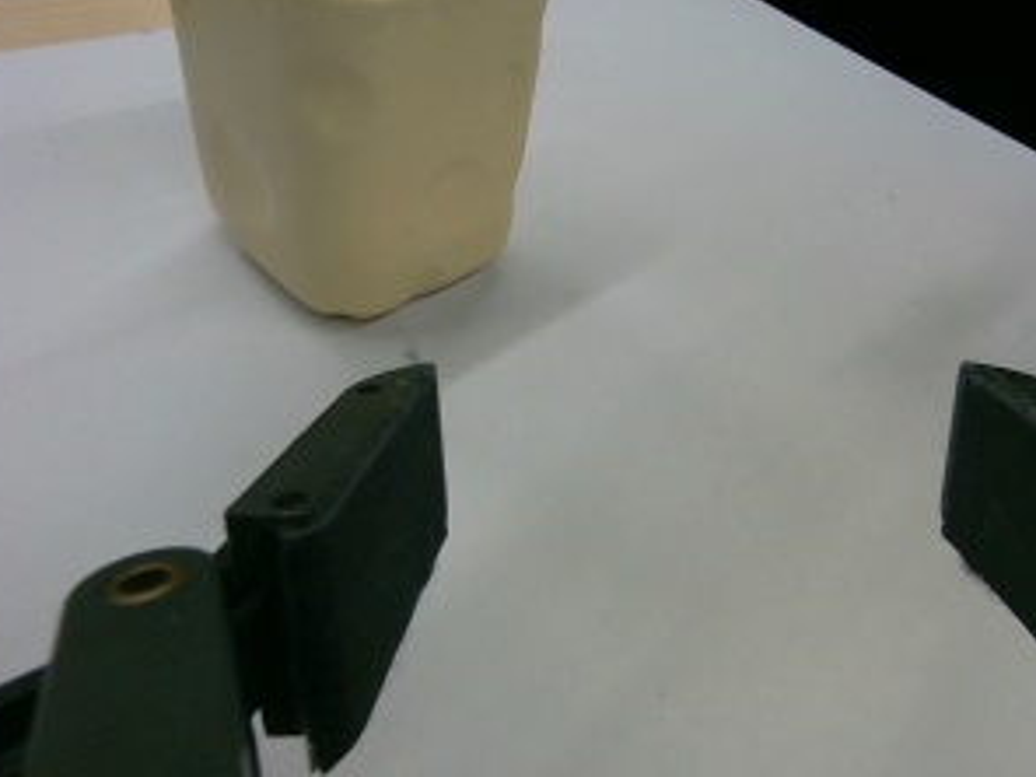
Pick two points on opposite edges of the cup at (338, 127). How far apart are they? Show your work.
Real size ≈ 9.9 cm
Endpoints: (194, 127), (526, 127)
Apparent size = 526 − 194 = 332 px
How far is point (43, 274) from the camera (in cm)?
23.7
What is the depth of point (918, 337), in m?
0.323
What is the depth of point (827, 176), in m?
0.405
